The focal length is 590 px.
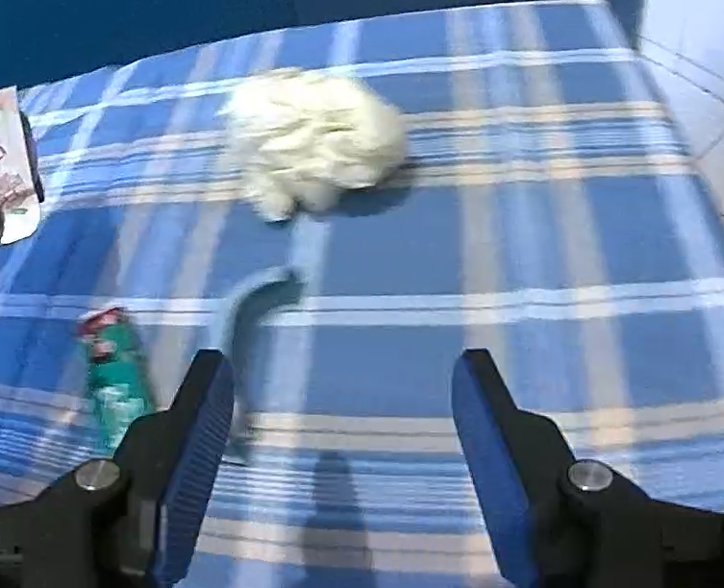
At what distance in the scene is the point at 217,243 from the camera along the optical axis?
24.2 centimetres

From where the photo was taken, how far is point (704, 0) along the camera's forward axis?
3.002 ft

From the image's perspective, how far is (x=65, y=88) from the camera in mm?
357

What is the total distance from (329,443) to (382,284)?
6.3 cm

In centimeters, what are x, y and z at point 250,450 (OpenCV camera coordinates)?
(-3.6, 5.1, 18.5)

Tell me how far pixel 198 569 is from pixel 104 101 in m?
0.29

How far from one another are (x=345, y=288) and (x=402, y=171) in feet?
0.21

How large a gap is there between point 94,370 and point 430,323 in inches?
4.82

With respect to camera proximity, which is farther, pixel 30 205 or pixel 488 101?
pixel 488 101

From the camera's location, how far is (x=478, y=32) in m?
0.30

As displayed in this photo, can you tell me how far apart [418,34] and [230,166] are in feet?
0.45

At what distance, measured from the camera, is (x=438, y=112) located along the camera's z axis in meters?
0.27

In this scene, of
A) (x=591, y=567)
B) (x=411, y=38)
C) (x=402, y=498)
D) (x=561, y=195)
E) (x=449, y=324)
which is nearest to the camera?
(x=591, y=567)

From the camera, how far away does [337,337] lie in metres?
0.21

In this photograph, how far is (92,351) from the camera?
0.675 feet

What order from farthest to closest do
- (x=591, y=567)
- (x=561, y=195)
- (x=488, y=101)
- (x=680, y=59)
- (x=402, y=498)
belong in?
1. (x=680, y=59)
2. (x=488, y=101)
3. (x=561, y=195)
4. (x=402, y=498)
5. (x=591, y=567)

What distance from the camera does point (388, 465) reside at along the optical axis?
17.6 cm

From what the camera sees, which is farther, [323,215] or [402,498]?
[323,215]

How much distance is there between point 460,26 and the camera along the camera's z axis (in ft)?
1.02

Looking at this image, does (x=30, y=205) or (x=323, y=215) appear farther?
(x=323, y=215)

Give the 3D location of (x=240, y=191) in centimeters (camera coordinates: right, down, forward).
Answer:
(-5.4, -4.5, 25.8)

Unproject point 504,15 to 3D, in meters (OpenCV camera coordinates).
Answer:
(0.085, -0.160, 0.310)

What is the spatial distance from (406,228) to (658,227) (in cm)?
10.0
